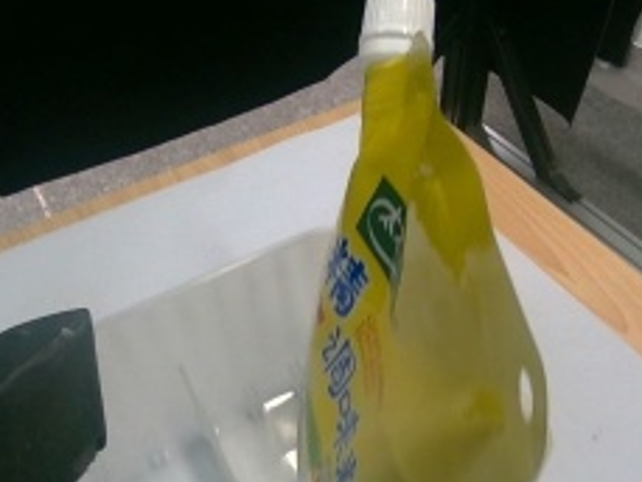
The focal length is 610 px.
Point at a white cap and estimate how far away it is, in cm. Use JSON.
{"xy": [399, 7], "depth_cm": 15.9}
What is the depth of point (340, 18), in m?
1.33
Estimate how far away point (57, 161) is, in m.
1.20
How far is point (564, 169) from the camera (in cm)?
140.5
